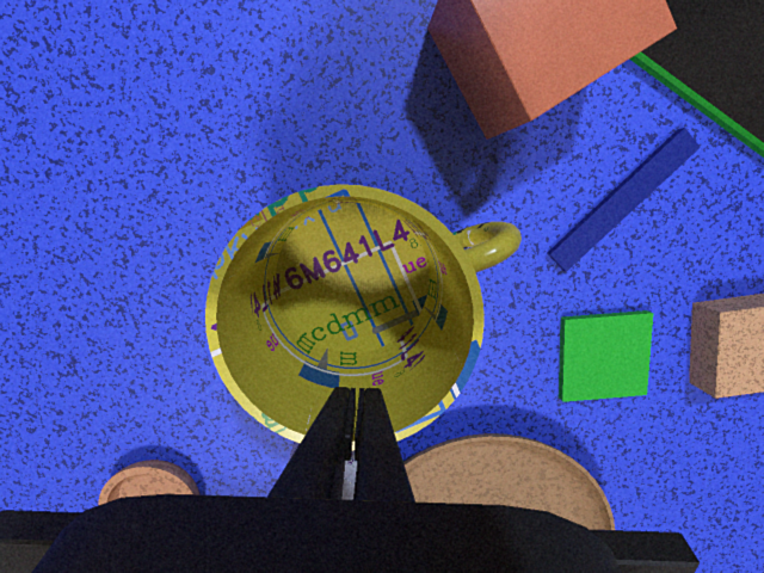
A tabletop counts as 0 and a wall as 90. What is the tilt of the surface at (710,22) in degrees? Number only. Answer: 0
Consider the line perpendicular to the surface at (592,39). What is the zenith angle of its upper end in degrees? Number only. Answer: 0
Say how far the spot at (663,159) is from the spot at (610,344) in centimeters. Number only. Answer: 10.2
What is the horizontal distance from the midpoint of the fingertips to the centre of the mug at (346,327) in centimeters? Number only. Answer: 1.1
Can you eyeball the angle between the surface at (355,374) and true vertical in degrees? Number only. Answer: 5
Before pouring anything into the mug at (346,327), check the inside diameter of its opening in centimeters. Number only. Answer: 9.2
